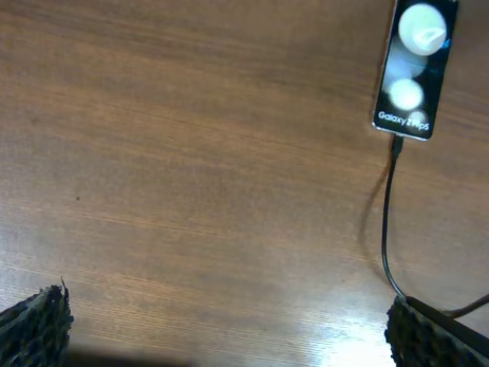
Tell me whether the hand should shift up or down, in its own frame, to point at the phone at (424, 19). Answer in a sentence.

For pointing at the phone at (424, 19), the required vertical shift in the gripper's frame is up.

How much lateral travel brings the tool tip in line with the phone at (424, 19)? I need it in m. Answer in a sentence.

The arm's lateral step to align the jaws with the phone at (424, 19) is 0.207 meters to the right.

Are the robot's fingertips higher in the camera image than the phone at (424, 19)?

No.

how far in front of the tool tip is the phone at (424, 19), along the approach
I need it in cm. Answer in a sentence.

Along the gripper's pointing direction, the phone at (424, 19) lies ahead of the fingertips by 35.0 centimeters.

